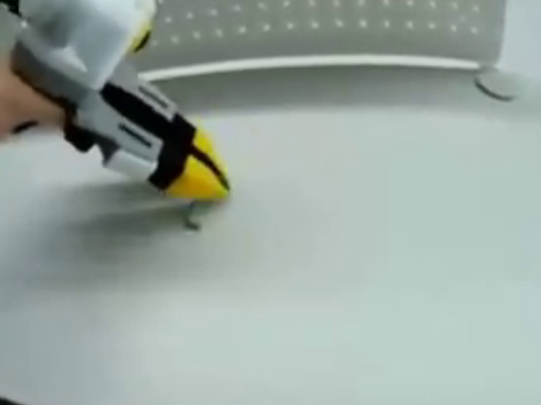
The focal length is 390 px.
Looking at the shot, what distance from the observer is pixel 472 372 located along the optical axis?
205 mm

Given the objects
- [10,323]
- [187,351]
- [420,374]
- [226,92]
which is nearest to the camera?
[420,374]

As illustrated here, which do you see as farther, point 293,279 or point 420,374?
point 293,279

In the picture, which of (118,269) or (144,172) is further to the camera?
(118,269)

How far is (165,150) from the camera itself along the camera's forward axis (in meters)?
0.261

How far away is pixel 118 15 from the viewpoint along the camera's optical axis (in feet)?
0.609

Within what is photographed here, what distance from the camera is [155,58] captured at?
43.2 cm

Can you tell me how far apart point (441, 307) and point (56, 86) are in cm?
27.2

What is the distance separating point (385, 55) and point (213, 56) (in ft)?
0.635

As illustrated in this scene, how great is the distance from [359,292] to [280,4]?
29.0 centimetres

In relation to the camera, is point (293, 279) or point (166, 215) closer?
point (293, 279)

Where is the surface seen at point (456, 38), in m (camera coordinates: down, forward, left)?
(-0.180, 0.378, -0.216)

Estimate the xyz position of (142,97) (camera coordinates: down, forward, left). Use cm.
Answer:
(-7.6, 26.5, 8.8)

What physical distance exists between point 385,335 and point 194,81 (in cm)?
33.8

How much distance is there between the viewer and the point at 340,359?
0.221 m

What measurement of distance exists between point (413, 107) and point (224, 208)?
0.212m

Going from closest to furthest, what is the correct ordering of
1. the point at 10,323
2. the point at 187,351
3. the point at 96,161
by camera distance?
the point at 187,351 < the point at 10,323 < the point at 96,161

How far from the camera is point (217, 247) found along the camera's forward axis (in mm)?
283

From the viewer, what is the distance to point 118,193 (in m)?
0.332

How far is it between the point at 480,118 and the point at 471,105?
21 mm

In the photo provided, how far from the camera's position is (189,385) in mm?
217

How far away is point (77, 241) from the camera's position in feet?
0.986

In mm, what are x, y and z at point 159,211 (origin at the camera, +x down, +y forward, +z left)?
(7, 312, 90)
